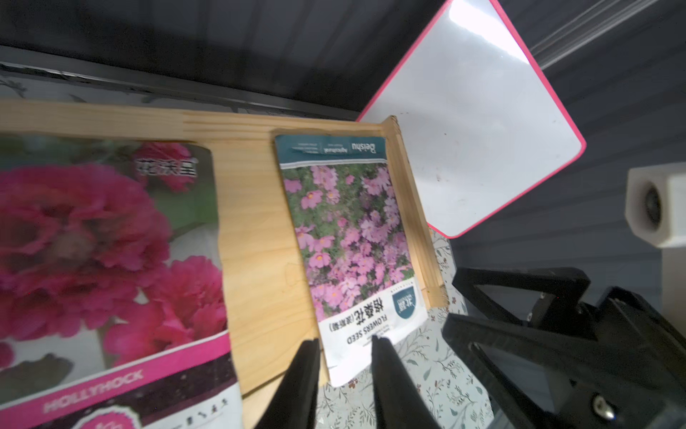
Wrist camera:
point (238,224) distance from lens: 0.154 metres
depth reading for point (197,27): 0.307 metres
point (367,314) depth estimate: 0.189 metres
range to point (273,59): 0.379 metres
